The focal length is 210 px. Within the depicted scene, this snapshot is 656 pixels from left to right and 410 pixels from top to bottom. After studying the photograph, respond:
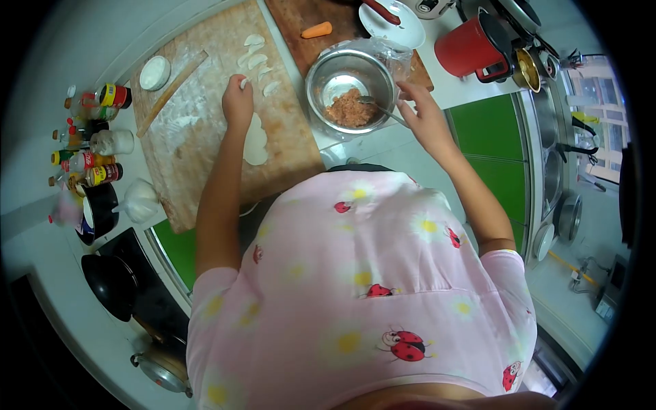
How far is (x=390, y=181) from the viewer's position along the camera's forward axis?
13.38 inches

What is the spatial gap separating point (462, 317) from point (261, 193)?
0.477 meters

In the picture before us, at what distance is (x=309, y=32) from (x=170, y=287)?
901 millimetres

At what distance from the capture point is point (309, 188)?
332mm

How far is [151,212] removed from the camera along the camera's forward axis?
48.1 cm

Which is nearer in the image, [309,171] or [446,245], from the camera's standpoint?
[446,245]

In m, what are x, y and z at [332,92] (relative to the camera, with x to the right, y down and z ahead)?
(0.038, -0.246, 0.457)

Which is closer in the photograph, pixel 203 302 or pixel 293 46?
pixel 203 302

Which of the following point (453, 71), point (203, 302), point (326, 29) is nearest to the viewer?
point (203, 302)

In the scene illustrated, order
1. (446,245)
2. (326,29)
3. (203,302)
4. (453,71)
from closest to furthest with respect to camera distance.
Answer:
(203,302), (446,245), (326,29), (453,71)

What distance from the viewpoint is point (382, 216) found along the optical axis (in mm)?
279

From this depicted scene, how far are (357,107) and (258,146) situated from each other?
249mm

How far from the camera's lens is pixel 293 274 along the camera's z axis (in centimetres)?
21.0

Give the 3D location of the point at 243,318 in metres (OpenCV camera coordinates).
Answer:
(-0.071, 0.121, 0.170)

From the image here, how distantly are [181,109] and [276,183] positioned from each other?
33.7 cm

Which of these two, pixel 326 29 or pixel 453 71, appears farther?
pixel 453 71

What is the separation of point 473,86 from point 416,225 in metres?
0.611

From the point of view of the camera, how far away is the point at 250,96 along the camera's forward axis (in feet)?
1.231

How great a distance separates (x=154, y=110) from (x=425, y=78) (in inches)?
29.58

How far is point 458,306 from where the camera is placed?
0.490 feet

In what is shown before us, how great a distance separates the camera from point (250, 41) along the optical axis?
1.309 ft

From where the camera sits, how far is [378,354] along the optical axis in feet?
0.412

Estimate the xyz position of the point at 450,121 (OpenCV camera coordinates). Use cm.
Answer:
(88.5, -48.4, 111.0)
